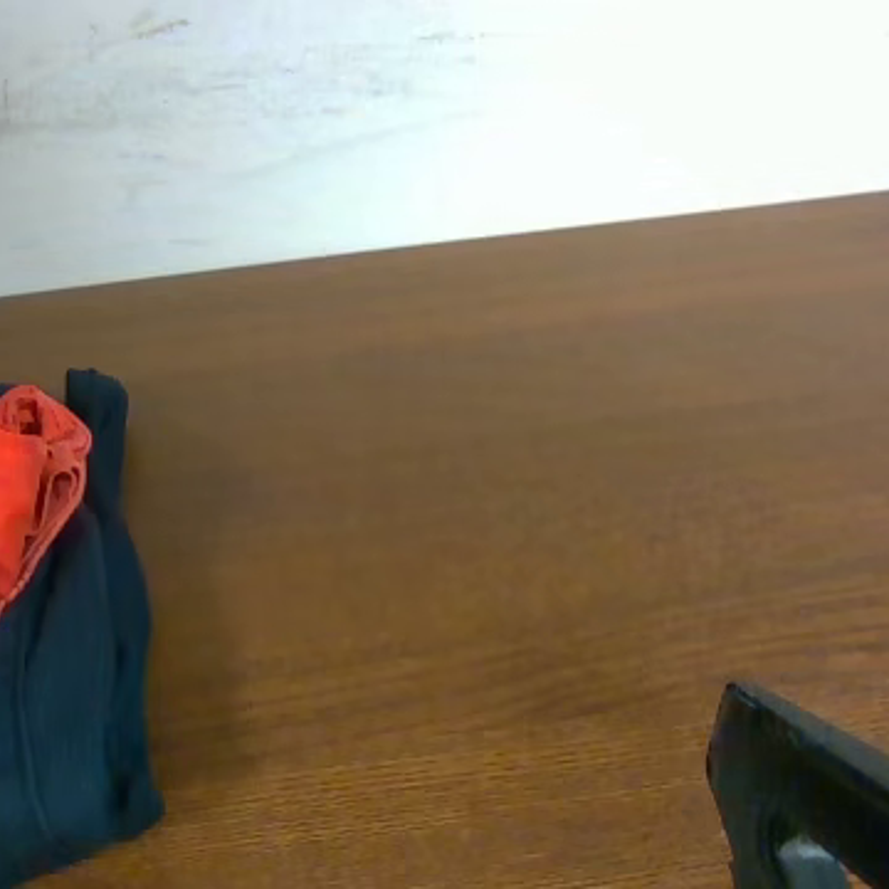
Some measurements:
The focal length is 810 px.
1. What is the black garment at pixel [48, 793]'s position relative to the fingertips, in the tool frame?
left by 74 mm; down by 105 mm; forward by 79 mm
